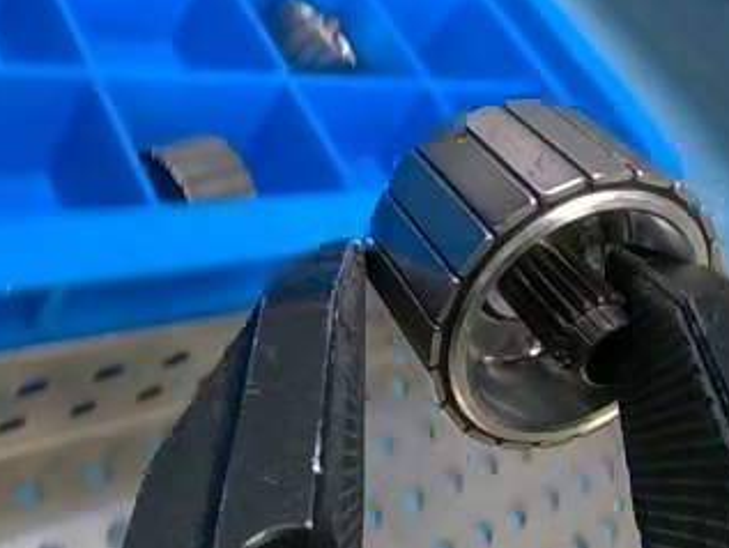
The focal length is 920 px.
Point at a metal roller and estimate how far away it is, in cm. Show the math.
Position in the image: (502, 215)
Endpoints: (437, 394), (609, 136)
Apparent span = √((609 − 437)² + (394 − 136)²) = 310 px
Real span ≈ 3.3 cm
Distance = focal length × real span / apparent span = 920 × 3.3 / 310 = 9.8 cm
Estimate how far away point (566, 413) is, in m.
0.099
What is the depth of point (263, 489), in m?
0.062
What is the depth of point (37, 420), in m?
0.178
